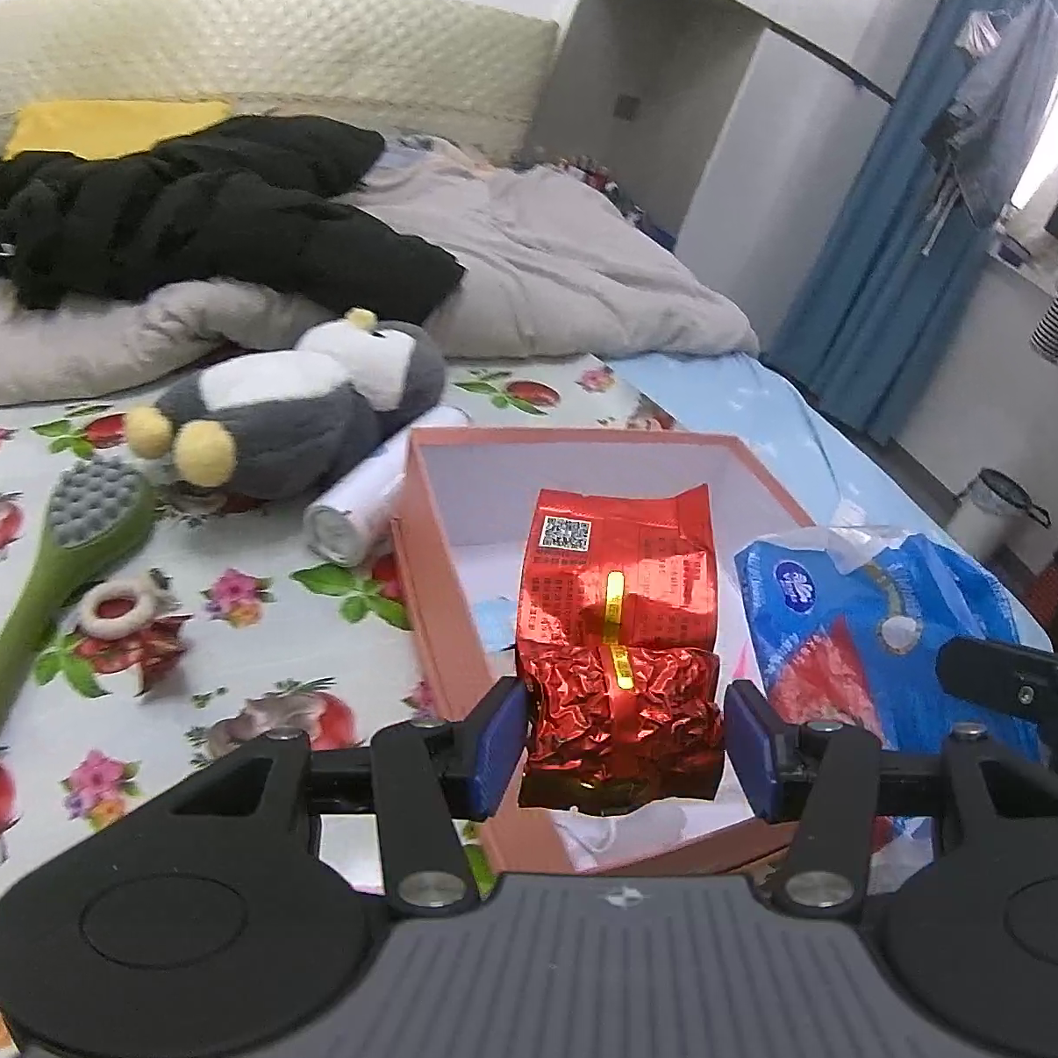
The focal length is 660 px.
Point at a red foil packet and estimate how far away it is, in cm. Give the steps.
Location: (617, 605)
Endpoints: (518, 653), (712, 648)
Size in pixels = √((712 - 518)² + (653 - 648)²) = 194 px
Real size ≈ 4.9 cm
Depth = focal length × real size / size in pixels = 660 × 4.9 / 194 = 16.7 cm
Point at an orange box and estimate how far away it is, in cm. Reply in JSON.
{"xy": [465, 503], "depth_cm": 52.3}
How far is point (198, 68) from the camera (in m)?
1.127
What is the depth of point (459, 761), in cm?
10.0
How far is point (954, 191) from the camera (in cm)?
162.7
